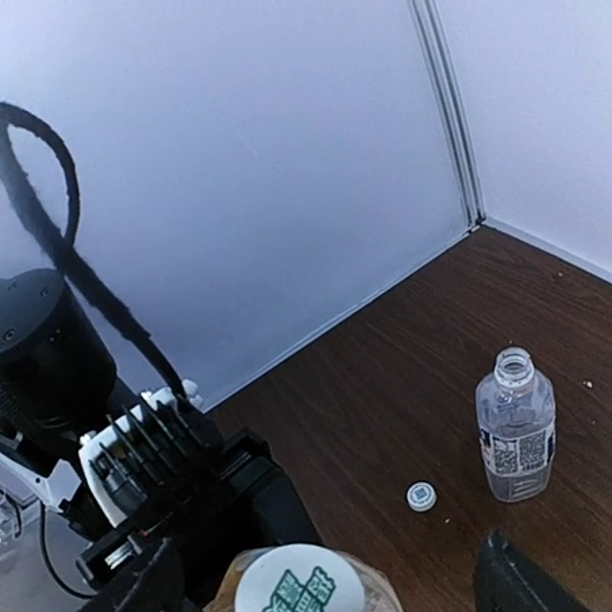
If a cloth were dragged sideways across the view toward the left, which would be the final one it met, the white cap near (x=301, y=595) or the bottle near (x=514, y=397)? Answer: the white cap
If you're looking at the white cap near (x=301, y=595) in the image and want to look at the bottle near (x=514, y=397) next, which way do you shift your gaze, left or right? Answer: right
